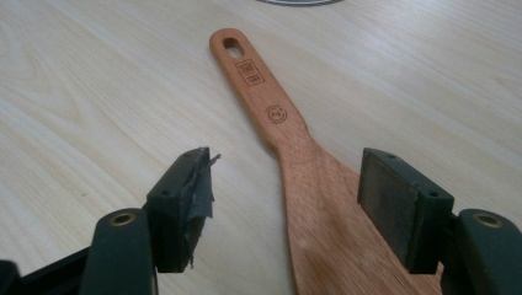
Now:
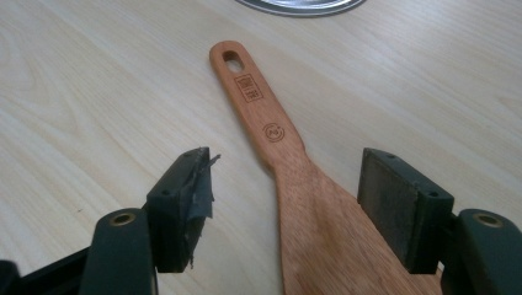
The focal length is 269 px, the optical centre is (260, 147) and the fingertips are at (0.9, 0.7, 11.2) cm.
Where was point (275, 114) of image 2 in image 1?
[277, 97]
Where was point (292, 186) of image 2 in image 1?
[296, 165]
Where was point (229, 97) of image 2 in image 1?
[231, 82]
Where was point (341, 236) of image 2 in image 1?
[347, 213]
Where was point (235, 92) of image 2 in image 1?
[237, 77]
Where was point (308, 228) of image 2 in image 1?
[314, 205]
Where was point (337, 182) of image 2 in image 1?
[341, 161]
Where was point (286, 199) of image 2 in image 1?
[291, 178]
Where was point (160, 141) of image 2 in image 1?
[163, 126]
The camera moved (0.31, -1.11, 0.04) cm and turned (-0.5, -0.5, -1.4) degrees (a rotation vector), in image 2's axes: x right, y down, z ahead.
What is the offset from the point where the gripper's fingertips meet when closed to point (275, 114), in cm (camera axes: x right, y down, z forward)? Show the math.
Match in image 1: (277, 97)
Lens distortion: small
Corrected for the turn = (277, 97) rotated by (0.5, 0.5, 1.4) degrees = (281, 95)
Shift in y = 95 - 114 = -19 px
Pixels from centre = 95 - 147 = -52 px
Depth = (focal length * move down - pixels from centre * move ahead) / shift = (269 * (-1.11) - (-52) * 0.04) / (-19) = (-298.59 - (-2.08)) / (-19) = -296.51 / (-19) = 15.6 cm
Right of the camera = (x - centre x) * depth / focal length = (275 - 260) * 15.6 / 269 = 0.9 cm
Down from the camera = (y - centre y) * depth / focal length = (114 - 147) * 15.6 / 269 = -1.9 cm
From the fingertips = (right, down, depth) - fingertips = (0.9, -1.9, 15.6) - (0.9, 0.7, 11.2) = (0.0, -2.6, 4.4) cm
Between the fingers? no
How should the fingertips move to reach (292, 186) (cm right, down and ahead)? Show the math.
Match in image 1: (296, 165)
Lens distortion: small
Corrected for the turn = (296, 165) rotated by (0.5, 0.5, 1.4) degrees = (298, 164)
Shift in y = 164 - 186 = -22 px
Pixels from centre = 164 - 147 = 17 px
Depth = (focal length * move down - pixels from centre * move ahead) / shift = (269 * (-1.11) - 17 * 0.04) / (-22) = (-298.59 - 0.68) / (-22) = -299.27 / (-22) = 13.6 cm
Right of the camera = (x - centre x) * depth / focal length = (292 - 260) * 13.6 / 269 = 1.6 cm
Down from the camera = (y - centre y) * depth / focal length = (186 - 147) * 13.6 / 269 = 2.0 cm
From the fingertips = (right, down, depth) - fingertips = (1.6, 2.0, 13.6) - (0.9, 0.7, 11.2) = (0.7, 1.3, 2.4) cm
Between the fingers? no
